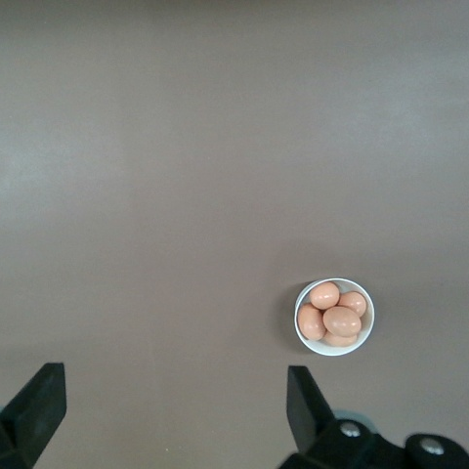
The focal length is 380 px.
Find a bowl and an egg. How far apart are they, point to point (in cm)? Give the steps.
Bowl: at (346, 285), depth ≈ 57.3 cm
Egg: at (324, 295), depth ≈ 55.1 cm
Offset across the image ≈ 4.1 cm
Depth offset = 57.3 − 55.1 = 2.2 cm
Distance = √(offset across the image² + depth offset²) = √(4.1² + 2.2²) = 4.7 cm
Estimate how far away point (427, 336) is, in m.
0.605
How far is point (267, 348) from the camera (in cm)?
60.8
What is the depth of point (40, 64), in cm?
55.5
